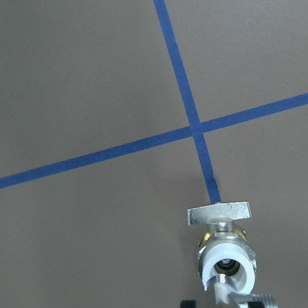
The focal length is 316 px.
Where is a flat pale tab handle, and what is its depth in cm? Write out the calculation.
Position in the image: (218, 213)
Opposite edges: (187, 216), (250, 208)
Size in the image = sqrt((250 - 187)^2 + (216 - 208)^2) = 64 px
True size ≈ 4.8 cm
Depth = focal length * true size / size in the image = 316 * 4.8 / 64 = 23.7 cm
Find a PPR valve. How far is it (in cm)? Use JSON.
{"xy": [225, 252], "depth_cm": 20.0}
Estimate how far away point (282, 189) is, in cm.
29.1
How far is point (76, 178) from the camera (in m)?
0.303
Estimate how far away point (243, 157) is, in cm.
29.3
